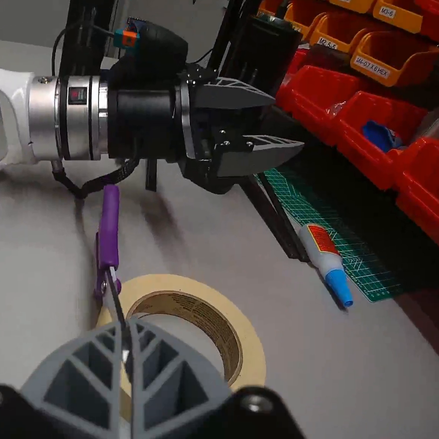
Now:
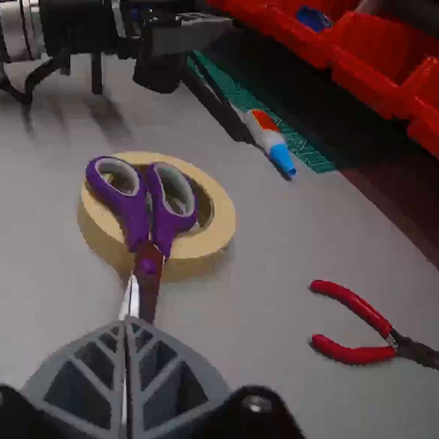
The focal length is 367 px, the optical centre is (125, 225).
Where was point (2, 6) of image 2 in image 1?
[70, 108]
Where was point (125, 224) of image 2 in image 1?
hidden
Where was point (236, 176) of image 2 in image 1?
[289, 303]
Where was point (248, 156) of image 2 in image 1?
[300, 277]
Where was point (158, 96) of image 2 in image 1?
[211, 196]
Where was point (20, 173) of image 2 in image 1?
[67, 283]
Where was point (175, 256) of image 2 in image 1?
hidden
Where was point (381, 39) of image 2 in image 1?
out of view
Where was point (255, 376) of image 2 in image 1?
out of view
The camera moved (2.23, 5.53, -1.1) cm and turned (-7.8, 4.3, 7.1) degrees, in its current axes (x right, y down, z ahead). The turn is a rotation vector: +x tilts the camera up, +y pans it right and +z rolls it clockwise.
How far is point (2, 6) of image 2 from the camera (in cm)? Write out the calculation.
Match in image 1: (70, 108)
Lens distortion: too large to triangulate
Depth ≈ 28.6 cm
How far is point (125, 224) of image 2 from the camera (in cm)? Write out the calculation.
Match in image 1: hidden, so can't triangulate
Depth ≈ 23.5 cm
